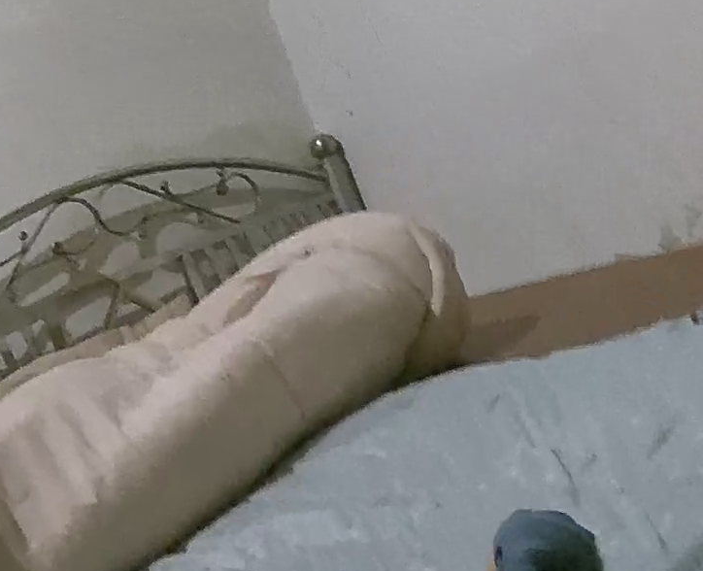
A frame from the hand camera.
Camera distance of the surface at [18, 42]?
The surface at [18, 42] sits about 1.7 m away.
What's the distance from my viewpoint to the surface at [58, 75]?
Close to 1.7 m.
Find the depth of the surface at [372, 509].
Roughly 0.5 m from the viewpoint.
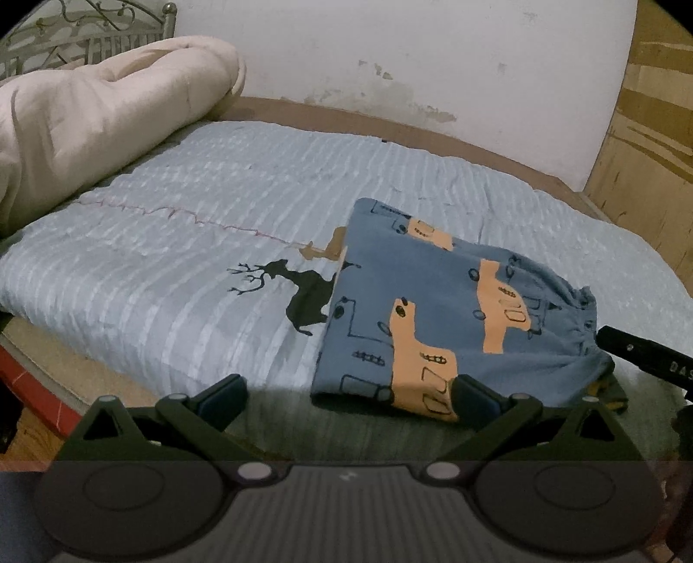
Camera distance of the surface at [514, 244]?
The surface at [514, 244] sits about 0.3 m away.
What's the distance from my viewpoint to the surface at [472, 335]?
Close to 0.2 m.
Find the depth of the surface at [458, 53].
Roughly 1.0 m from the viewpoint.
